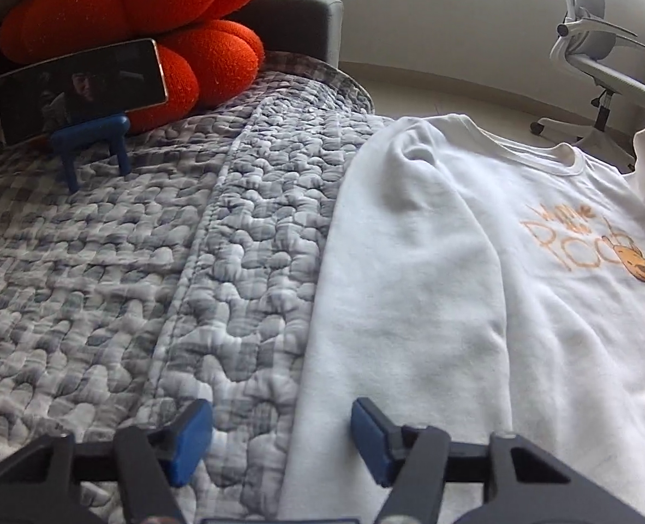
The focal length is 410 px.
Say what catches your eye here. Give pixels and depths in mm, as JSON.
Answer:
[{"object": "white sweatshirt", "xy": [531, 338], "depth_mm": 193}, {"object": "puckered grey checked quilt", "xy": [67, 283], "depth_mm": 233}]

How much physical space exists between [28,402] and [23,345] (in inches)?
1.79

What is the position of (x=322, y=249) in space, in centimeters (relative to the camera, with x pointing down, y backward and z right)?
(-0.7, -24.2, 0.0)

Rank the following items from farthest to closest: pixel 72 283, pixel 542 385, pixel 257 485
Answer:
pixel 72 283 → pixel 542 385 → pixel 257 485

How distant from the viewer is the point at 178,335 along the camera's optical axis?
19.3cm

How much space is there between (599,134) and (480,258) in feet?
5.707

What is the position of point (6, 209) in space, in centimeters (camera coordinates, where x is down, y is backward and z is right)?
(-6.0, -29.6, -29.1)

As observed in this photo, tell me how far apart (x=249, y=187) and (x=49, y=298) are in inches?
6.42

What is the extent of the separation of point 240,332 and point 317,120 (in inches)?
11.85

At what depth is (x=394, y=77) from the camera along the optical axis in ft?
6.497

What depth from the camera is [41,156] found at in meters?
0.383

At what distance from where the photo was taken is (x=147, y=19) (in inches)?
14.32

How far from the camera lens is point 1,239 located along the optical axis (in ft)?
0.892

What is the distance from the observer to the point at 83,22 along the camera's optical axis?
32.0 cm

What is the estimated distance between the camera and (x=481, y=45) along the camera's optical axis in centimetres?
178.6

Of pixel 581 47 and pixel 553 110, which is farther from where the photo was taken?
pixel 553 110

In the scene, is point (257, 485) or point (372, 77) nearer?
point (257, 485)

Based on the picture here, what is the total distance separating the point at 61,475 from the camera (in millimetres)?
63
